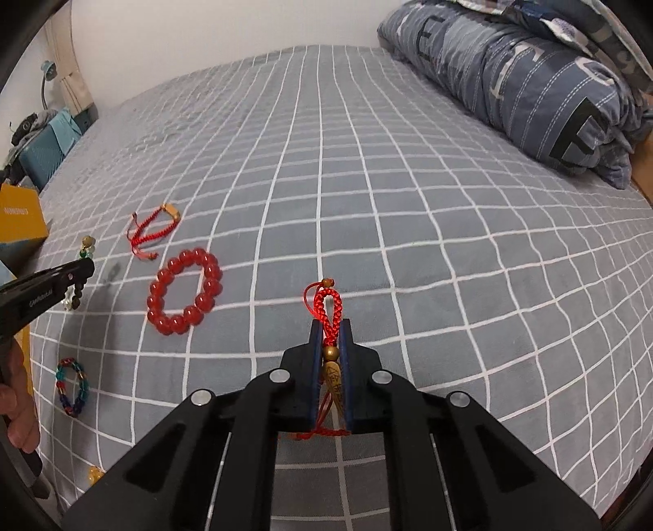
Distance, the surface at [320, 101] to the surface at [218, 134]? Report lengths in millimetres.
about 223 mm
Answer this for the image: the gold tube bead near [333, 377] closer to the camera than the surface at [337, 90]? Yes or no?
yes
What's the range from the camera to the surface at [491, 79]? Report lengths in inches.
about 11.6 in
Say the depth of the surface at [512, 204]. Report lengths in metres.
about 0.215 m
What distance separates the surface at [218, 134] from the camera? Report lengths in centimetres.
about 38.3 cm
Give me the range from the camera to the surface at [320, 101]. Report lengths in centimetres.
about 45.1 cm
